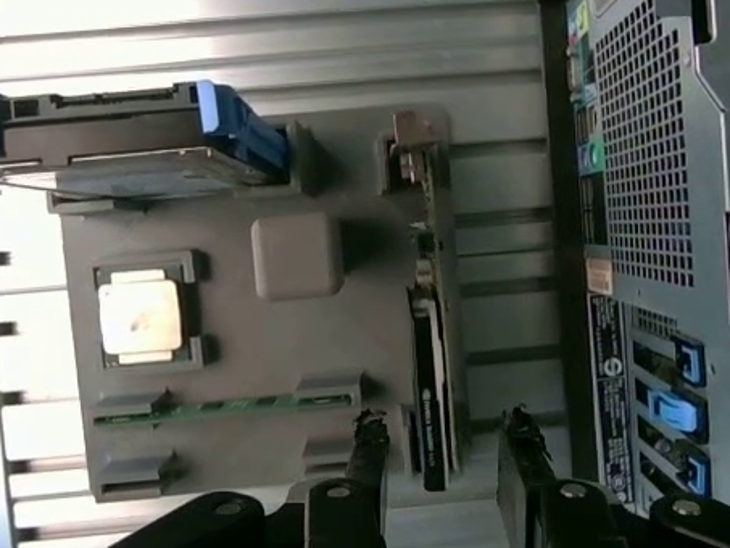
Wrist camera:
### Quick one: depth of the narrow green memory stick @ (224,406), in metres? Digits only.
0.352

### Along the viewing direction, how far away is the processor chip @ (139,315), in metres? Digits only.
0.350

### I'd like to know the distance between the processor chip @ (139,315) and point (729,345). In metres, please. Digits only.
0.283

